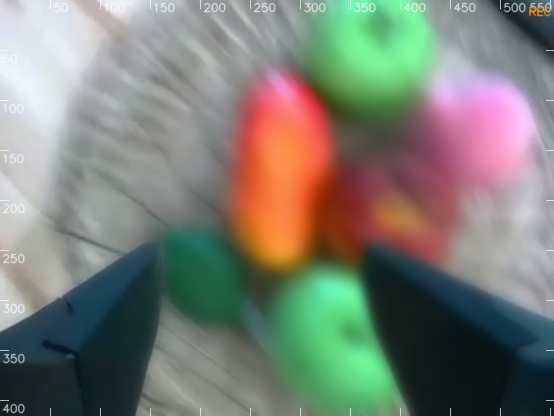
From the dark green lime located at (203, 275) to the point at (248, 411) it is 10 cm.
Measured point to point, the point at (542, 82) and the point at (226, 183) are 25 cm apart.
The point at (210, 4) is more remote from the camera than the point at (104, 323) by 24 cm.
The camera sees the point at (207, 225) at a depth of 29 cm.
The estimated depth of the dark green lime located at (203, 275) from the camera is 27 cm.
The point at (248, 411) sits 29 cm from the camera.
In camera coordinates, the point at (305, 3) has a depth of 32 cm.
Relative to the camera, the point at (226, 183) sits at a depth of 30 cm.
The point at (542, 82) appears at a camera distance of 35 cm.
